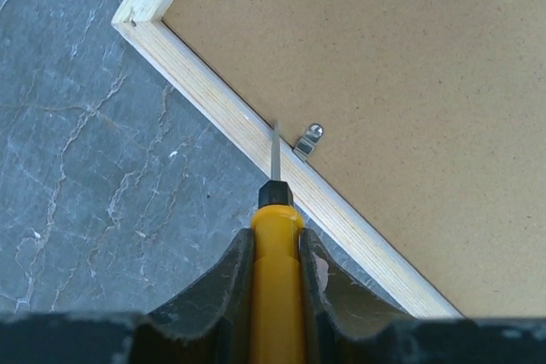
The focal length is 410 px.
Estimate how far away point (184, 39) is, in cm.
19.2
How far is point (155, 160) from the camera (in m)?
0.23
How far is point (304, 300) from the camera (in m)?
0.08
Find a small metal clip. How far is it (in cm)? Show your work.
Position in the image: (305, 143)
Opposite edges: (298, 156), (319, 124)
Span in pixels = √((319 − 298)² + (156 − 124)²) = 38 px
Physical span ≈ 1.9 cm
Distance = focal length × physical span / span in pixels = 410 × 1.9 / 38 = 20.5 cm
